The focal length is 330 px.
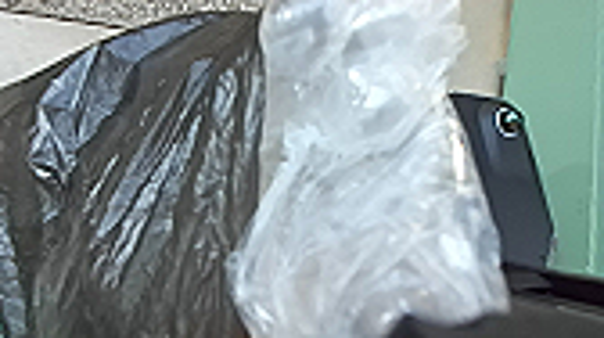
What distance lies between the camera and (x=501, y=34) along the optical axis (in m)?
0.982

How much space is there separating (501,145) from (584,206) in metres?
0.308

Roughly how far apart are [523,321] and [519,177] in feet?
1.684

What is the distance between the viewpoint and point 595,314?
15.6cm

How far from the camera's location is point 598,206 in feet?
2.097

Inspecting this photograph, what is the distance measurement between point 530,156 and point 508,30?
58.7cm

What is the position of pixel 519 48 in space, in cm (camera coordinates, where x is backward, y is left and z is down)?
(-93.2, -62.3, -34.6)

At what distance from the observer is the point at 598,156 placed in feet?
2.130

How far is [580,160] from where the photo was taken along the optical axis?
724mm

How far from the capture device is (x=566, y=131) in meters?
0.762

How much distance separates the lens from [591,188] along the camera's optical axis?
2.292 ft

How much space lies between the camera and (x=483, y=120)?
0.578m

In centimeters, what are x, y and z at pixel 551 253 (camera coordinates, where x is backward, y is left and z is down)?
(-58.8, -45.1, 15.3)

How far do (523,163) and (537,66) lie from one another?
0.454 metres

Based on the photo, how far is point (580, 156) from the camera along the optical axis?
0.726 metres

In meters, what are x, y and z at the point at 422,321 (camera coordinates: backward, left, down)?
(-0.089, -0.033, 0.042)
